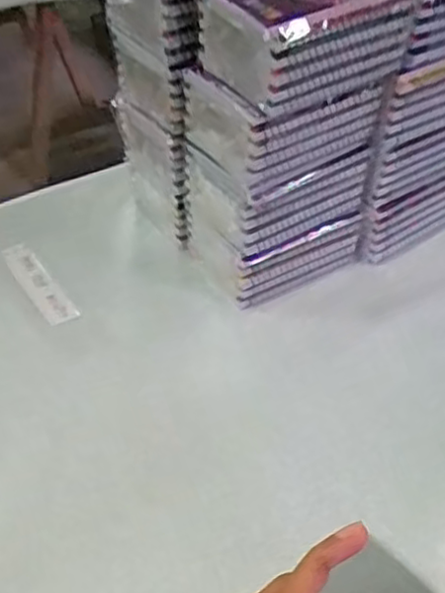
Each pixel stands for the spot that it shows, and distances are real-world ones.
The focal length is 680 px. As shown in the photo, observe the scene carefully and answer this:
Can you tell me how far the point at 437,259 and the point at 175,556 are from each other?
40.7 centimetres

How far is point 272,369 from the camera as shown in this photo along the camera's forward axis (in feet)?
1.843

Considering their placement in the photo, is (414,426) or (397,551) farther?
(414,426)

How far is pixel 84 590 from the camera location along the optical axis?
0.424m

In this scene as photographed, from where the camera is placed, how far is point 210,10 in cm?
53.3

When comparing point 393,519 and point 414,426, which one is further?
point 414,426

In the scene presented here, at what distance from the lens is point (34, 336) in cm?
61.6

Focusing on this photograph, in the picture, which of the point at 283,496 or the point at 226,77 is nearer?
the point at 283,496

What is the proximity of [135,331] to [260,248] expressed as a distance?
13.0 cm

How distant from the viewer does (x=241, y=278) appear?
0.610 metres

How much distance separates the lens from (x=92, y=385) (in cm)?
55.5

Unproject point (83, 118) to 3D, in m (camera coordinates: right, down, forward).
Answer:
(-0.490, -0.614, 2.726)

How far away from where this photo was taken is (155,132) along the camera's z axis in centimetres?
66.3

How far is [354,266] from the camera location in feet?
2.209

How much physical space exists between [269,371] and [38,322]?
0.215 metres

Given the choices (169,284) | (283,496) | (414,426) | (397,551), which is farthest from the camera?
(169,284)

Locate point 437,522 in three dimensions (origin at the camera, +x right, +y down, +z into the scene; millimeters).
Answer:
(150, 157, 447)

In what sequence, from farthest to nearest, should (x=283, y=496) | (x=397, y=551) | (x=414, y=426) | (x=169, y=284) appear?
1. (x=169, y=284)
2. (x=414, y=426)
3. (x=283, y=496)
4. (x=397, y=551)

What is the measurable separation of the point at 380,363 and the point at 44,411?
0.905ft

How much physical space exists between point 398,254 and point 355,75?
0.195 m

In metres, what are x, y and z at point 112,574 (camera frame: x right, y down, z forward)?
(-0.074, 0.182, 0.430)

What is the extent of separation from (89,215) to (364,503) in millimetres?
450

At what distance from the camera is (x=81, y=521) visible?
0.456 meters
